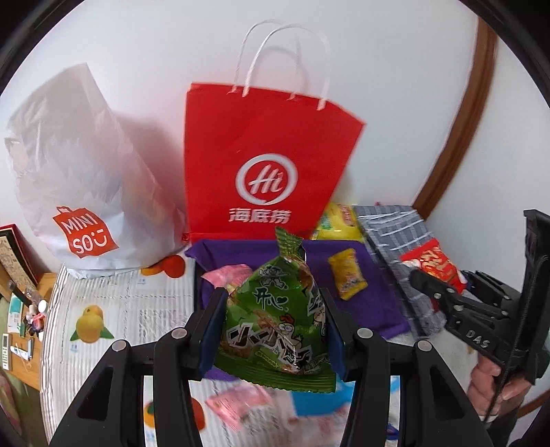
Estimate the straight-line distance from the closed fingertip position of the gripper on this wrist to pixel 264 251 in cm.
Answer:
24.6

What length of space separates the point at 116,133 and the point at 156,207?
13.0 cm

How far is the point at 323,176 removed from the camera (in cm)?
29.9

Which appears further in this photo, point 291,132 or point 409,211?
point 409,211

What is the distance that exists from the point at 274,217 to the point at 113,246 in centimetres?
25.4

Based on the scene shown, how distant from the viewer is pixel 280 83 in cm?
27.9

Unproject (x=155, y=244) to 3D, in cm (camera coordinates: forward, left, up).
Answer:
(29.7, 18.3, -0.9)

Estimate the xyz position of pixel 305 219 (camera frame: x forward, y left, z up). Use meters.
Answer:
(0.360, -0.057, 0.033)

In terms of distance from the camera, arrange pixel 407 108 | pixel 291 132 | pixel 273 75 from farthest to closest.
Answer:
pixel 407 108, pixel 273 75, pixel 291 132

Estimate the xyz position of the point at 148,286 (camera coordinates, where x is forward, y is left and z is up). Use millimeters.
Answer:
(292, 197, -76)

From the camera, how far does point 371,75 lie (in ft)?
0.93

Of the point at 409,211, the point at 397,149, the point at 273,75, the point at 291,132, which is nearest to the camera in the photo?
the point at 291,132

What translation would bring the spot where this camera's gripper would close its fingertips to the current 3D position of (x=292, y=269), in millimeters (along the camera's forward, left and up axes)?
(-37, -9, 21)

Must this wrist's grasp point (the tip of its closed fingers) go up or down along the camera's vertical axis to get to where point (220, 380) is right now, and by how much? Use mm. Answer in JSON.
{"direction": "down", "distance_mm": 144}

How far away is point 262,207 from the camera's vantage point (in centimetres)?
32.4

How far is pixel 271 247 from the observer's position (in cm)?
37.6

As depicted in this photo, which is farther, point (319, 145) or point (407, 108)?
point (407, 108)

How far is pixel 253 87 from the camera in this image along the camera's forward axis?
0.27 metres

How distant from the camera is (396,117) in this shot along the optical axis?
36.2cm

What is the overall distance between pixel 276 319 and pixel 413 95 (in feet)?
1.79

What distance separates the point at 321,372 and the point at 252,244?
0.949ft

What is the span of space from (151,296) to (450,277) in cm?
39.7

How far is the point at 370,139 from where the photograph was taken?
398 millimetres

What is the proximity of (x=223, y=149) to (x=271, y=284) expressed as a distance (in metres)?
0.21

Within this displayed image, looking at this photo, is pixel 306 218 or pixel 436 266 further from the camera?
pixel 306 218

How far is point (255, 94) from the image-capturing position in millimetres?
266

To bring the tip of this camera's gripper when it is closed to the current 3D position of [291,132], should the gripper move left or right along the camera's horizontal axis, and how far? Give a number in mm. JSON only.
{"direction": "right", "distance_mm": 24}
